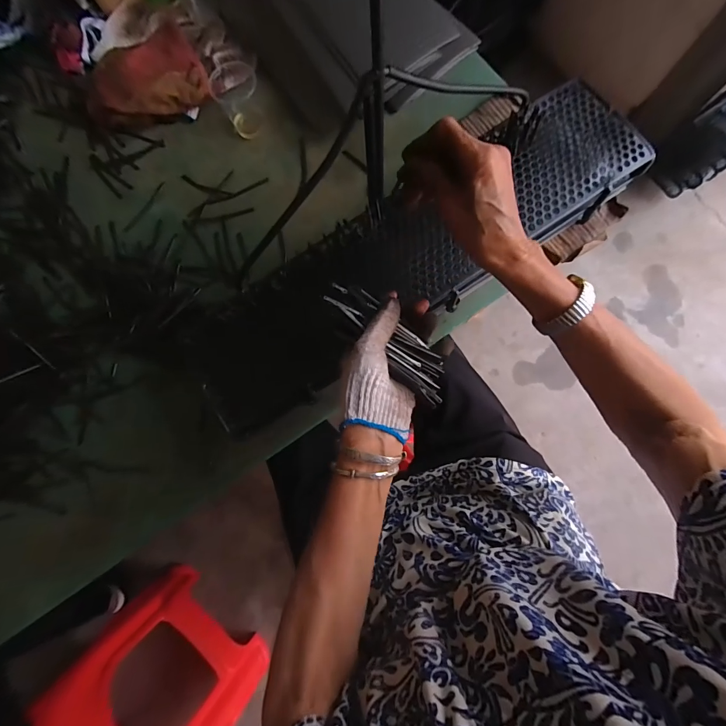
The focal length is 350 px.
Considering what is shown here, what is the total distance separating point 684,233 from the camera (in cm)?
113.7

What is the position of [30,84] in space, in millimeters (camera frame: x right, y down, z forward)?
(-553, -463, 581)

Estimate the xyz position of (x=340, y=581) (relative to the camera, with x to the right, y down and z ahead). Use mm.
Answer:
(-18, 177, 283)

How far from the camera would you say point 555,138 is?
42.1 centimetres

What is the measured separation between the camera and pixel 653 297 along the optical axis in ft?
3.598

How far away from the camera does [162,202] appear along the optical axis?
0.537m

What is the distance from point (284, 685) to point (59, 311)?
0.550 metres

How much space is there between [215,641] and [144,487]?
28.50 inches

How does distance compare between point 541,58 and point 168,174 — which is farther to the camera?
point 541,58

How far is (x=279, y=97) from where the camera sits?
0.554 metres

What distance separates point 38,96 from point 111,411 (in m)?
0.549

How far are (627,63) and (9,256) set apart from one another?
1.555 m

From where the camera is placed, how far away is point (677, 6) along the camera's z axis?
0.866 meters

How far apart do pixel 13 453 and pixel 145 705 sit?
0.991m

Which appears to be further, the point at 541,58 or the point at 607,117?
the point at 541,58

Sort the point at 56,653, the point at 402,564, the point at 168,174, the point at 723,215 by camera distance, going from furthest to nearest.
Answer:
the point at 723,215 > the point at 56,653 > the point at 168,174 > the point at 402,564

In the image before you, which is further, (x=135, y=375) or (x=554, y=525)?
(x=135, y=375)

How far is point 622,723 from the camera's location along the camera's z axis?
0.151 meters

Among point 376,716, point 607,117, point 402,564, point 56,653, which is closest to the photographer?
point 376,716

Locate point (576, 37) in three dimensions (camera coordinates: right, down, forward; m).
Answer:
(0.638, -0.973, 1.043)

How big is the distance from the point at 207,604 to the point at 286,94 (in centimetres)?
125.4

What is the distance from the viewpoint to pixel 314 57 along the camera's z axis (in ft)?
1.671

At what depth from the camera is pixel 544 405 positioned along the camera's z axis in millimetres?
1044
